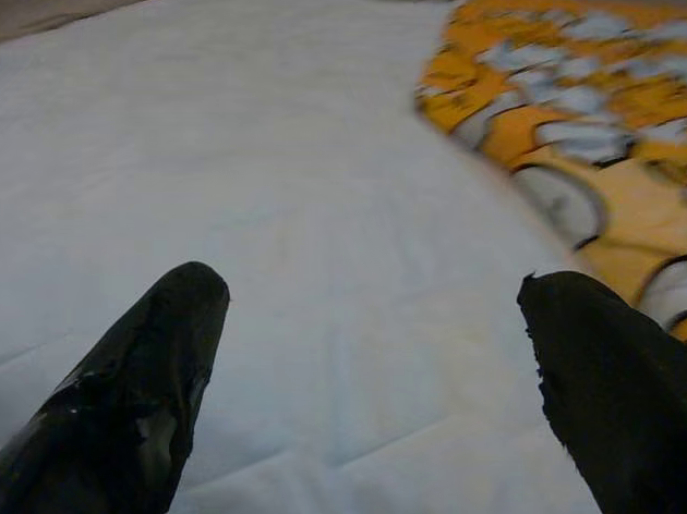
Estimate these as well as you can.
- Depth of the spot at (x=362, y=335) from the viewer? (in centimetres)
= 31.2
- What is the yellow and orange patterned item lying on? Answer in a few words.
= On the pale, whitish sheet
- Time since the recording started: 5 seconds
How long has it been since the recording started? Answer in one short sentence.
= It has been 5 seconds since the recording started.
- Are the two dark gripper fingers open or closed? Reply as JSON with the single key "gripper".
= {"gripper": "open"}
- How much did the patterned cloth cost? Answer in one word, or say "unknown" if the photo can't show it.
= Unknown
- I'd like the distance from the camera to the spot at pixel (x=574, y=124). (in centimetres)
= 43.0
